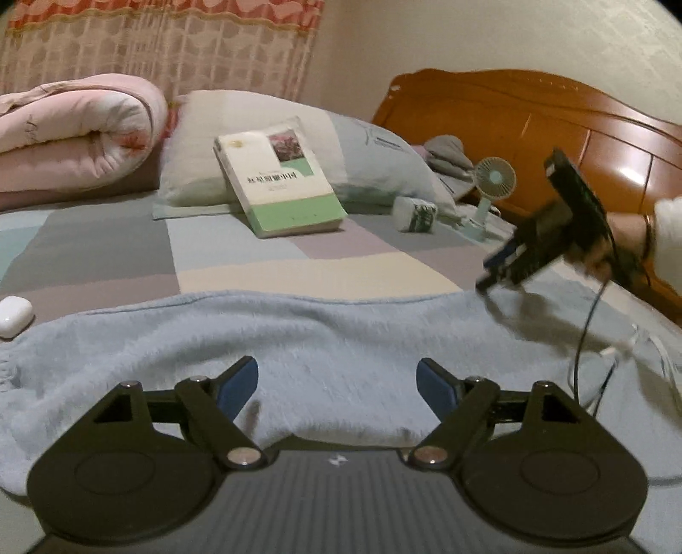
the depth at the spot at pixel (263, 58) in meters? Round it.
About 1.78 m
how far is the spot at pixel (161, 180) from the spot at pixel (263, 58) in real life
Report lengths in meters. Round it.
About 1.89 m
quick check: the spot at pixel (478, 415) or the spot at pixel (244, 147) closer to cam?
The spot at pixel (478, 415)
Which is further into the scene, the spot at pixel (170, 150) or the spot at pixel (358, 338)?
The spot at pixel (170, 150)
